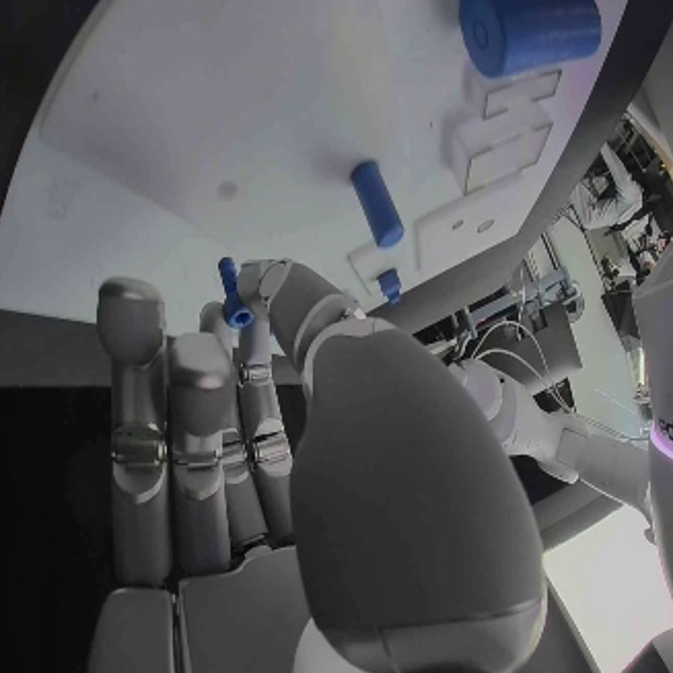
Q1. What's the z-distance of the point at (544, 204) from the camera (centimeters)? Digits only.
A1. 30.5

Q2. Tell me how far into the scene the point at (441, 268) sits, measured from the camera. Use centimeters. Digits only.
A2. 37.0

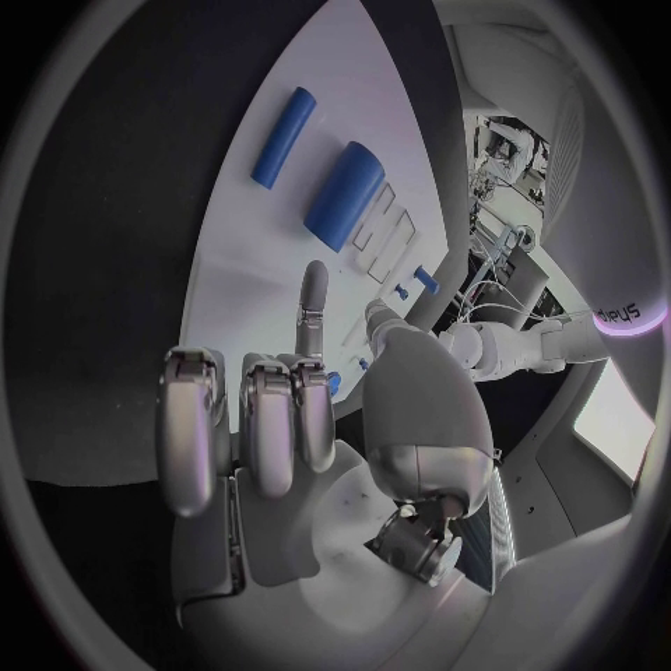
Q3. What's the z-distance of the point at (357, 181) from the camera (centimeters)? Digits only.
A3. 10.8

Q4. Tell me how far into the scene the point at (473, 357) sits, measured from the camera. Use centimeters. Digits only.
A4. 33.9

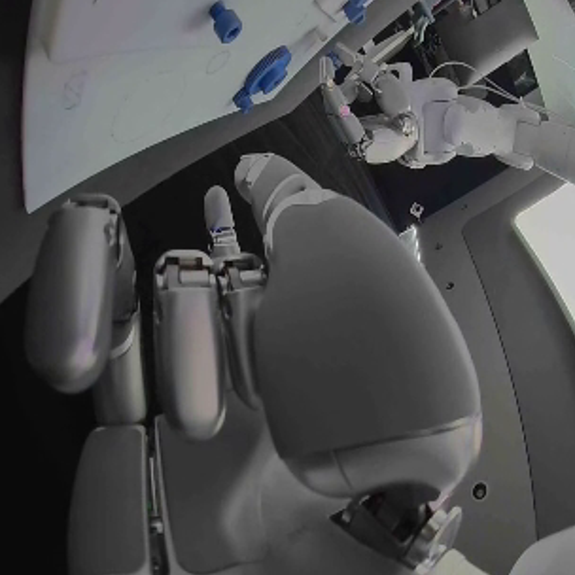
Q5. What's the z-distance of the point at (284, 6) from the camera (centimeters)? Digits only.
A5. 14.3

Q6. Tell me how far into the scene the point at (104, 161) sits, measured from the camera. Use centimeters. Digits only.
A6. 14.9

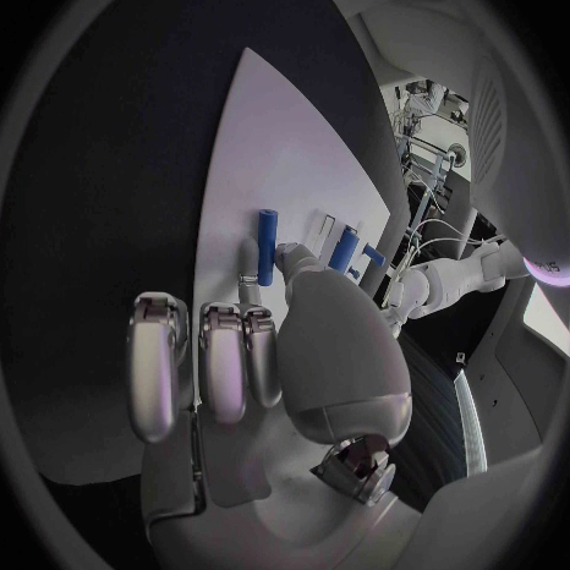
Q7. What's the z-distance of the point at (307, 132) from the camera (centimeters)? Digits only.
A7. 11.5

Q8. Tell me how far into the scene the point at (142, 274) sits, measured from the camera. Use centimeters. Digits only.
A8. 8.5

